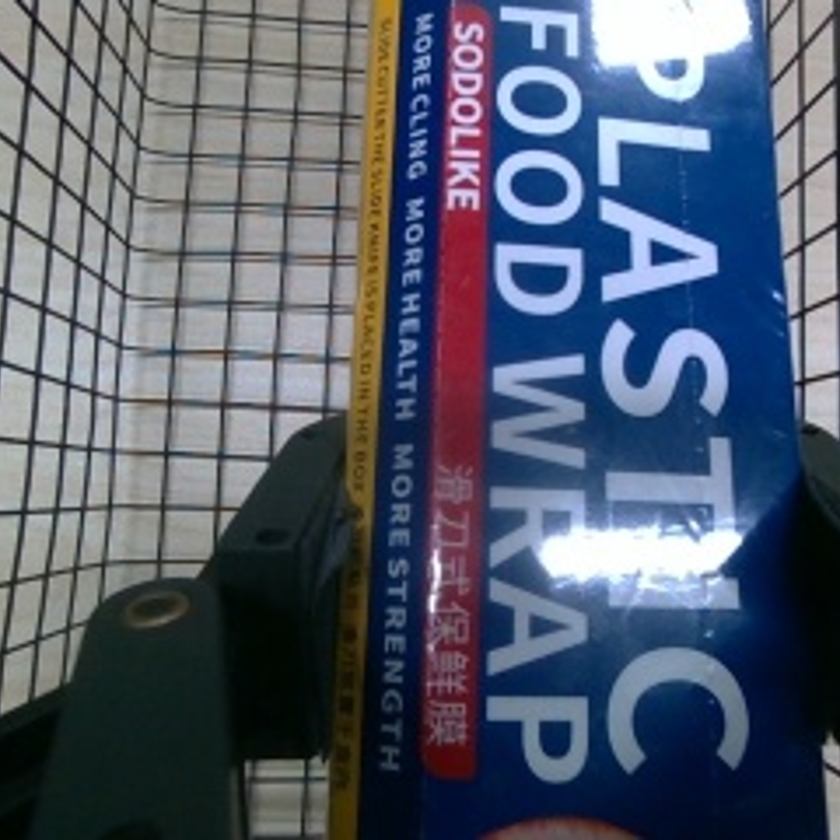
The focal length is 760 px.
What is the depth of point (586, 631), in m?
0.079
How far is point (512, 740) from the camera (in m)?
0.075
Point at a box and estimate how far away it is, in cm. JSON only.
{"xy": [575, 691], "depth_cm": 7.7}
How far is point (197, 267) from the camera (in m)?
0.196
